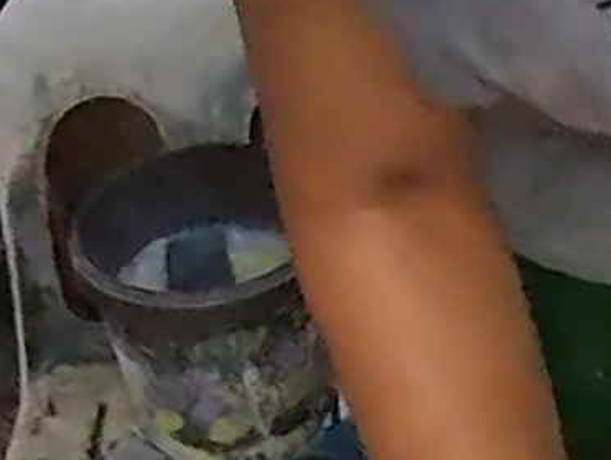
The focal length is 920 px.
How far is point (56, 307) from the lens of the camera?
3.279ft

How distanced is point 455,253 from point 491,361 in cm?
4.8

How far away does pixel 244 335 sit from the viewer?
75.1cm

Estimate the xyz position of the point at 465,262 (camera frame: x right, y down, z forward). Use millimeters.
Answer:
(65, 14, 375)

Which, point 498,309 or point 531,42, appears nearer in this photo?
point 531,42

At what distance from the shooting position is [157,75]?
1003 mm

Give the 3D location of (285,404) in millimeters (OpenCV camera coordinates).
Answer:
(-18, 158, 822)

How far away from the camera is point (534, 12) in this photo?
0.801ft

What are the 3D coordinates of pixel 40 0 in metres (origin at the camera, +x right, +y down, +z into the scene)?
(-0.255, -0.219, 0.904)

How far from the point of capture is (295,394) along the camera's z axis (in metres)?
0.827

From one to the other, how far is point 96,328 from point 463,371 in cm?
72.3

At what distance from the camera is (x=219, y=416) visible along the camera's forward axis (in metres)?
0.821

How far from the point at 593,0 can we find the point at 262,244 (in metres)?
0.676

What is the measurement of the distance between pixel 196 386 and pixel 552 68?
587mm

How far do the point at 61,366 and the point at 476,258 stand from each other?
0.699 meters

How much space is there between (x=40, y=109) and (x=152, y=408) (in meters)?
0.325

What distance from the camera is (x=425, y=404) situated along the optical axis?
0.368 m

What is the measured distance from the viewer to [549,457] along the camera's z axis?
1.210ft

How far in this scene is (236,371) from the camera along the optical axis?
0.779m

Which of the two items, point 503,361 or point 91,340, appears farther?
point 91,340

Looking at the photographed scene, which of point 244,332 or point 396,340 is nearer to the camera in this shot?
point 396,340

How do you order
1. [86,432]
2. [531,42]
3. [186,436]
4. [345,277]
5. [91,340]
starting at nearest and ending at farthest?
1. [531,42]
2. [345,277]
3. [186,436]
4. [86,432]
5. [91,340]

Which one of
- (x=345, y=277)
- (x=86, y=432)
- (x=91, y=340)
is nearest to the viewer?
(x=345, y=277)
